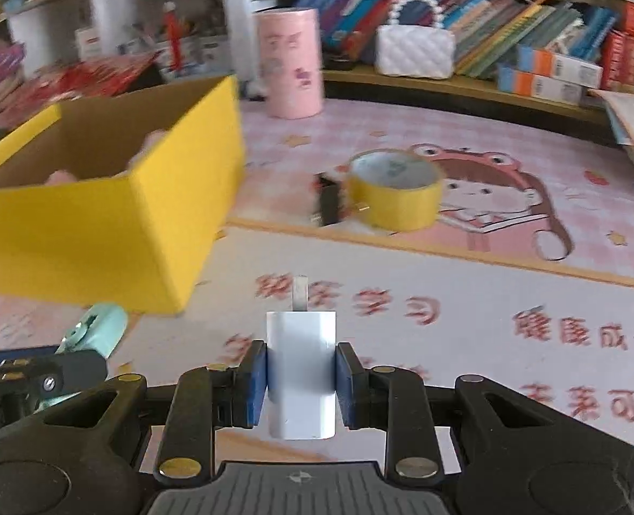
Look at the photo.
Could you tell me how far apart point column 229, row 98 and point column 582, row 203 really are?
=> About 40.5 centimeters.
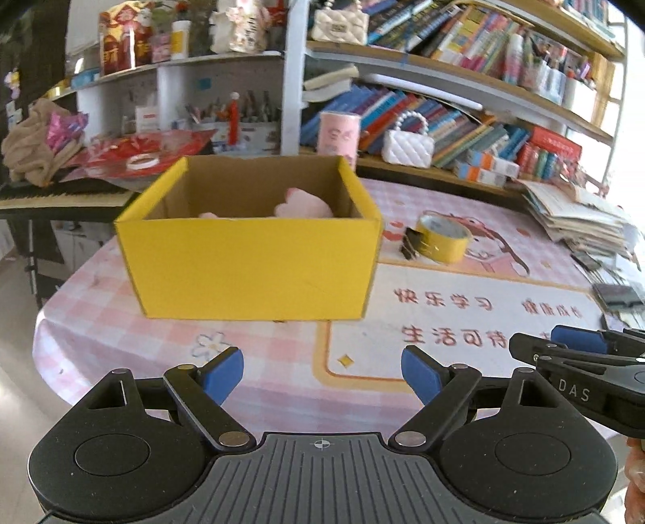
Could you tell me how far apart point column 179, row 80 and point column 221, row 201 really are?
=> About 66.8 centimeters.
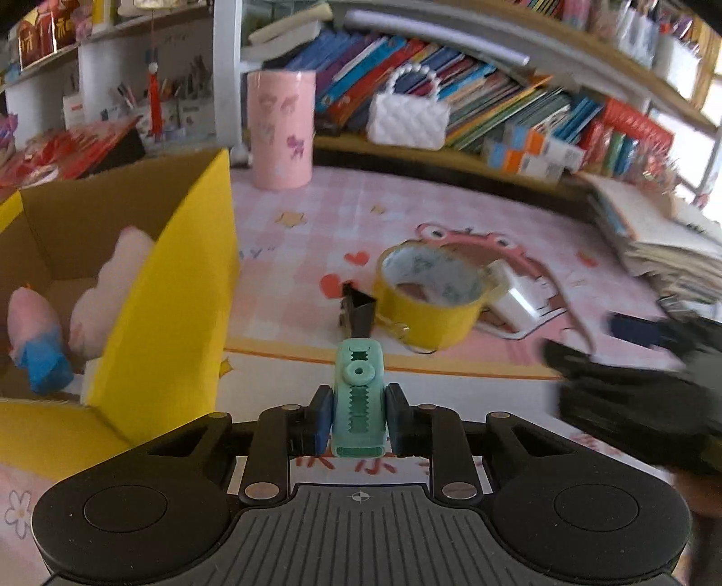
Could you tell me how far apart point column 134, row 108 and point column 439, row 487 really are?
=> About 89.2 centimeters.
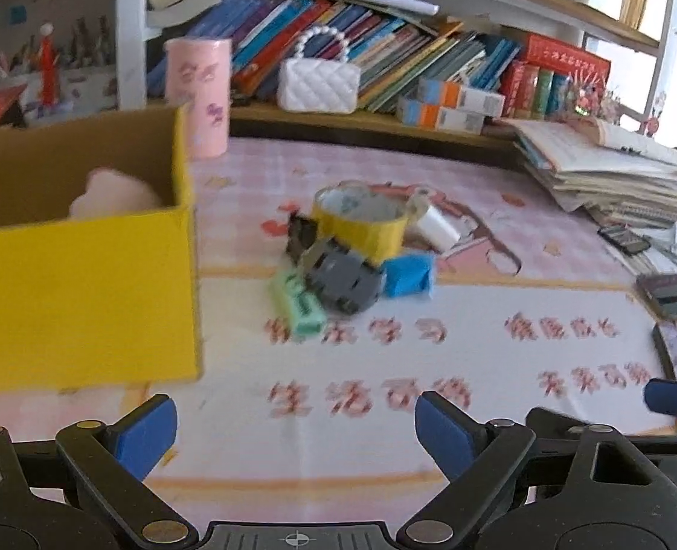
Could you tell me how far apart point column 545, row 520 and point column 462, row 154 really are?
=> About 76.0 centimeters.
